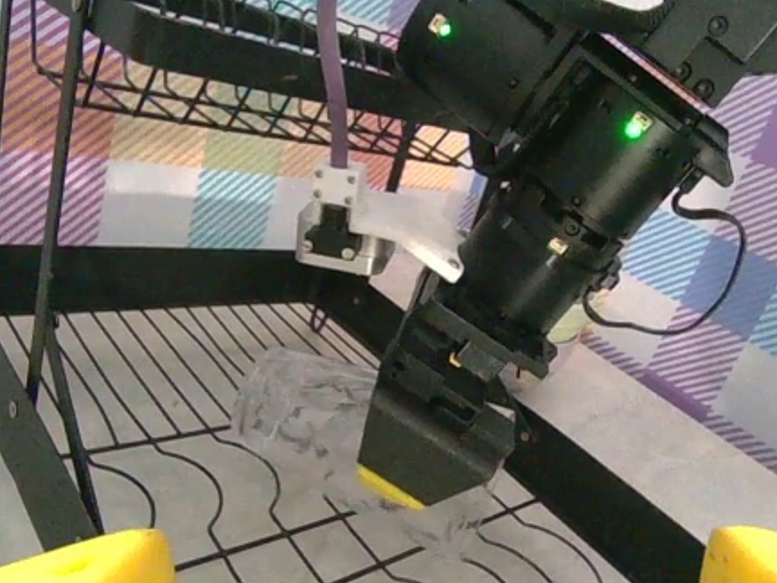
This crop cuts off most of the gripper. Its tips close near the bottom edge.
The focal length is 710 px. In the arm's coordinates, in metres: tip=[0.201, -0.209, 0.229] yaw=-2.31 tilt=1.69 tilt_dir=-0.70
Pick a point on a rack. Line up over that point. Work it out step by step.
Rack: pixel (105, 357)
Where the gripper would land: below the picture
Error right in the picture ~ -0.166 m
Error up in the picture ~ 0.352 m
Picture right, in the arm's axes = (cos(yaw), sin(yaw)) = (cos(-2.31), sin(-2.31)) = (-0.674, -0.739)
Picture up, in the arm's axes = (-sin(yaw), cos(yaw)) = (0.739, -0.674)
Move = error right * picture right + error up * picture up = -0.166 * (-0.674, -0.739) + 0.352 * (0.739, -0.674) = (0.372, -0.115) m
Goal = tip + move = (0.201, -0.209) + (0.372, -0.115) = (0.573, -0.324) m
Distance to move = sqrt(0.372**2 + (-0.115)**2) = 0.389 m
Lined up to begin with (within 0.02 m)? 0.389 >= 0.02, so no
